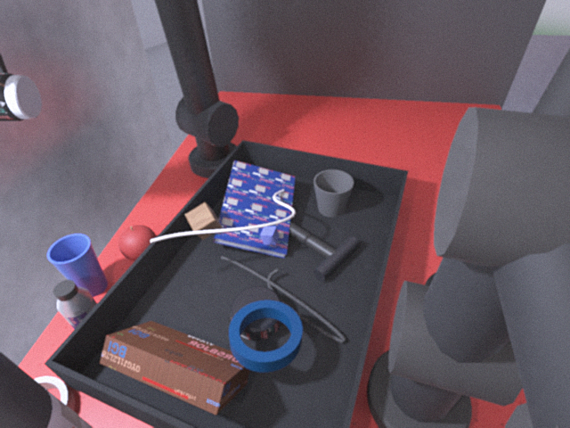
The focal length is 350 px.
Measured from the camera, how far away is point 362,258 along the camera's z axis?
0.685m

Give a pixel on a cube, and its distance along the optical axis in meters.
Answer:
(270, 235), 0.652 meters

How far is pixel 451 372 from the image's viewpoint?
334mm

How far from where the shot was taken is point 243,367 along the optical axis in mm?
485

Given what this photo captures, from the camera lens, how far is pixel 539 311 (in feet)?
0.639

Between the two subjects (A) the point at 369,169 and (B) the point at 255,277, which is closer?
(B) the point at 255,277

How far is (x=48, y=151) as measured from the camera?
2.892ft

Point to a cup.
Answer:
(80,267)

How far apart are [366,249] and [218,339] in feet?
1.069

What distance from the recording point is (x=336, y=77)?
1.164m

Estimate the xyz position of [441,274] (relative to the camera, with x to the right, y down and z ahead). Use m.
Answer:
(0.131, 0.050, 0.297)

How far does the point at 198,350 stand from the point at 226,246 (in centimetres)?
25.1

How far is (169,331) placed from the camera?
54.5 cm

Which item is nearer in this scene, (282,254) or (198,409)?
(198,409)

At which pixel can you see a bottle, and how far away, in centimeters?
[73, 301], 53.1 centimeters

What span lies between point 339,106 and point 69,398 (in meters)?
1.019

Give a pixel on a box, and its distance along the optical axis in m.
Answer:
(176, 365), 0.447 m

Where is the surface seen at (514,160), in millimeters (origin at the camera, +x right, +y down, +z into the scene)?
(120, -28, 186)

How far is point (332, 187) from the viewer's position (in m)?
0.791

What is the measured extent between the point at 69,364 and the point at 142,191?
0.888 meters

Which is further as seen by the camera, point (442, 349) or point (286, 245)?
point (286, 245)
